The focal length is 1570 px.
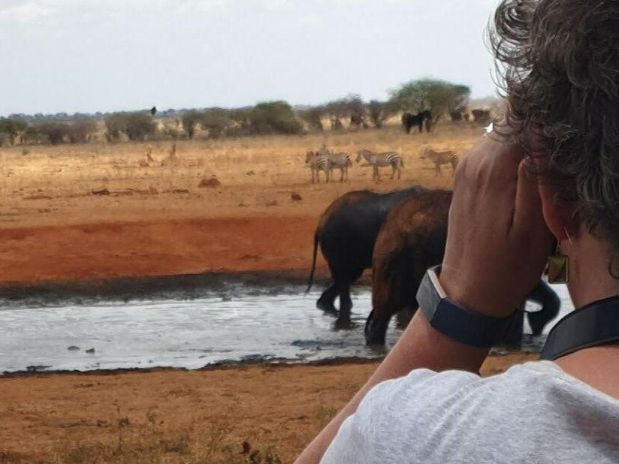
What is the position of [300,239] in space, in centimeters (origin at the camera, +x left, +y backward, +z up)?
(17, -2783, -13)

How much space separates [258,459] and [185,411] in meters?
2.68

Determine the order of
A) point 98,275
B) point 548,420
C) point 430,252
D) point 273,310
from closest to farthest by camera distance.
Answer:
point 548,420, point 430,252, point 273,310, point 98,275

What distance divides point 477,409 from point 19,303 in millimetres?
22039

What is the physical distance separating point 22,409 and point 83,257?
15.5 meters

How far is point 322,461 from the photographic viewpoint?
145cm

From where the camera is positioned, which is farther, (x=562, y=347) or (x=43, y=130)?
(x=43, y=130)

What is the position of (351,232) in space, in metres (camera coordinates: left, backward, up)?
(-0.50, -18.96, -0.01)

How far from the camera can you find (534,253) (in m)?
1.57

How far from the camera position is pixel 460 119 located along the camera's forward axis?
7128cm

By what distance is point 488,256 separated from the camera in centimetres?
157

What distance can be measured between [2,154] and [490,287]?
2438 inches

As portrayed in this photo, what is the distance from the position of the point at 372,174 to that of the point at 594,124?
129 ft

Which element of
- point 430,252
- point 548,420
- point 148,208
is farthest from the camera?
point 148,208

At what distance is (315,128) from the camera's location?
77.7 m

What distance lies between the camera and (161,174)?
44.7 m

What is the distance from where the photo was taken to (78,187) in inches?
1554

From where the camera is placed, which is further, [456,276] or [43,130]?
[43,130]

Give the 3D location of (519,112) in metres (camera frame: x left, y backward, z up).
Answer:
(-0.20, -1.53, 0.12)

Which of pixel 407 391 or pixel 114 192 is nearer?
pixel 407 391

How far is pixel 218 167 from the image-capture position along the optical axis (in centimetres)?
4793

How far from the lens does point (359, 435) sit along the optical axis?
1.39 meters

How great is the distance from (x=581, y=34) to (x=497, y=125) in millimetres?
169
